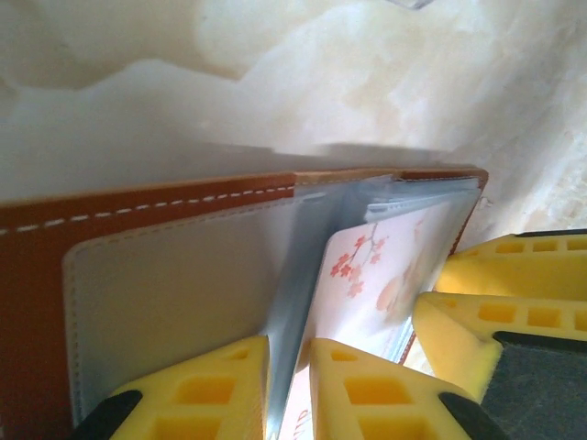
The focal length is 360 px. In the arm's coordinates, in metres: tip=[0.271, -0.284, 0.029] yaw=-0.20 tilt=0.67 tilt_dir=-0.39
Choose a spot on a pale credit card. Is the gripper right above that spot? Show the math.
Pale credit card: at (367, 276)
Spot straight below the gripper: (274, 336)
Offset right in the picture ≈ 0.031 m
Offset up in the picture ≈ 0.009 m
Picture right, in the arm's axes = (cos(yaw), sin(yaw)) = (cos(-0.20), sin(-0.20)) = (0.980, -0.199)
Picture up, in the arm's axes = (-sin(yaw), cos(yaw)) = (0.199, 0.980)
Move = offset right * picture right + offset up * picture up = 0.031 * (0.980, -0.199) + 0.009 * (0.199, 0.980) = (0.032, 0.003) m
Goal = tip + move = (0.271, -0.284) + (0.032, 0.003) = (0.303, -0.281) m
Length of the move = sqrt(0.032^2 + 0.003^2) = 0.032 m
Lined up (within 0.02 m)? 0.032 >= 0.02, so no
